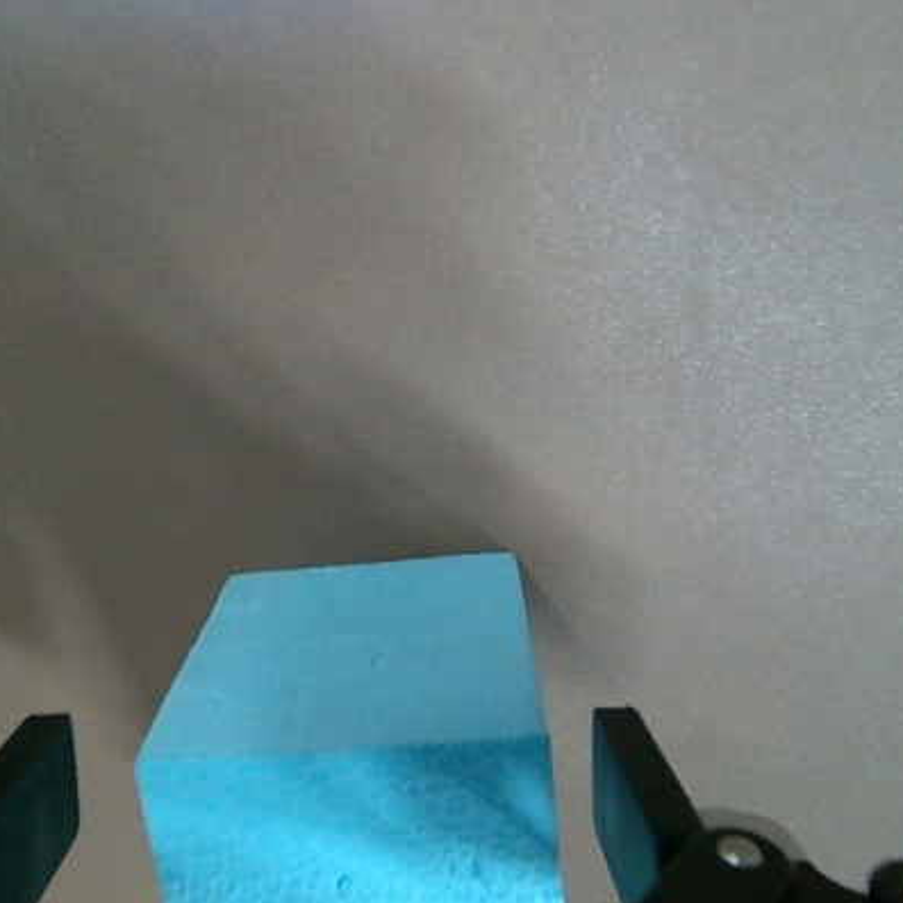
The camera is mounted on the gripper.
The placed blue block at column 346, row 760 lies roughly 4 cm from the fingertips.
